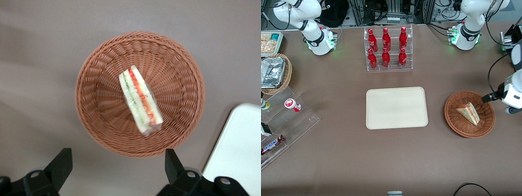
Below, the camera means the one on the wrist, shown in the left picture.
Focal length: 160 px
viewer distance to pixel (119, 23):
36.7 cm.
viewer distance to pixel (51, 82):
40.8 cm.
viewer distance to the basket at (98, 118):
40.6 cm.
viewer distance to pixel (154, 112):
29.8 cm.
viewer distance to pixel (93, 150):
45.5 cm.
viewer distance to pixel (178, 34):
36.9 cm.
